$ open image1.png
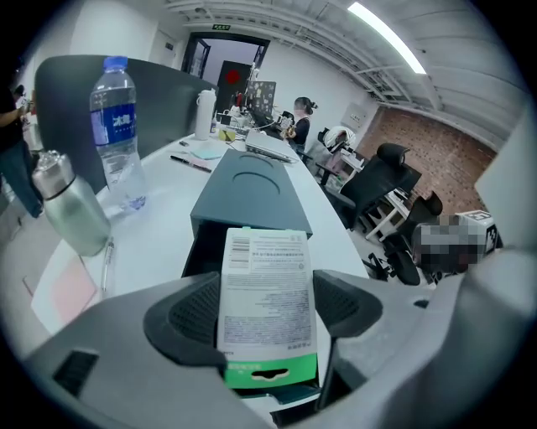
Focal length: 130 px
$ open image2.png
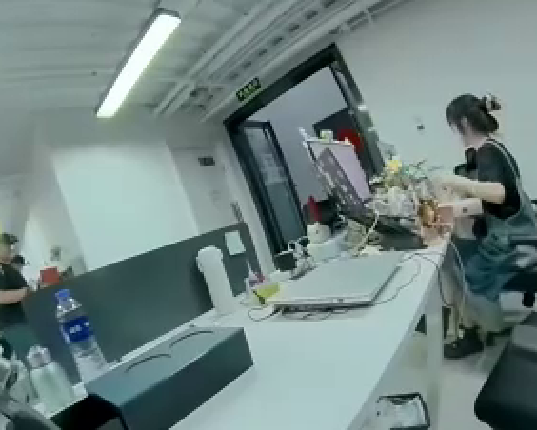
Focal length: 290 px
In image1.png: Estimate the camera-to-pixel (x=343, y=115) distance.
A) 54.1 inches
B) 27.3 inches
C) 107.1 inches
C
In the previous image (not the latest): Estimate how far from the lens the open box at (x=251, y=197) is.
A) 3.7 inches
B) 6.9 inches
B
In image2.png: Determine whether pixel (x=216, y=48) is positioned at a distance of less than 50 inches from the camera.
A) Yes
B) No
B
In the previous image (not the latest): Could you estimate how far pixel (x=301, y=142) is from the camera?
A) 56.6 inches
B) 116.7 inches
A
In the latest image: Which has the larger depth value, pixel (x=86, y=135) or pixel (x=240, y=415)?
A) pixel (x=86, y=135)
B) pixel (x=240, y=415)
A
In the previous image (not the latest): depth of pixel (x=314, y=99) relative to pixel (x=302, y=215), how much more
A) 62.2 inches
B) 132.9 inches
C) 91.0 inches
C
